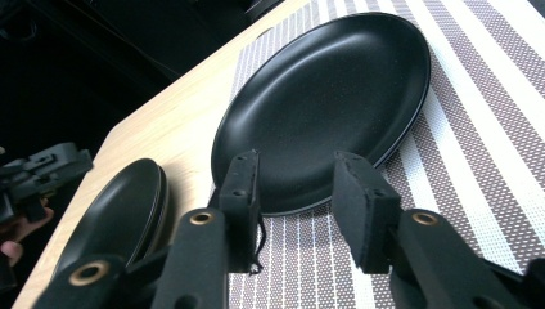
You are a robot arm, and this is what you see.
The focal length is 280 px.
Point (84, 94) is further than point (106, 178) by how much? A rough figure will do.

about 1016 mm

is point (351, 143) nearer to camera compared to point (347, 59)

yes

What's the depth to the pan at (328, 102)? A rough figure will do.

about 258 mm

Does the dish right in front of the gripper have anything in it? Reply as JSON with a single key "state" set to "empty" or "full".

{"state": "empty"}

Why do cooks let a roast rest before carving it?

So it keeps its juices

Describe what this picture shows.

A black gripper is open in front of a dark oval-looking dish on a striped mat, with more dark dishes on a light wooden table to the left and another gripper at the left edge.

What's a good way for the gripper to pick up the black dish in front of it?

Pinch it by the rim

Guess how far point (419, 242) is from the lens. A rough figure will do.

about 61 mm

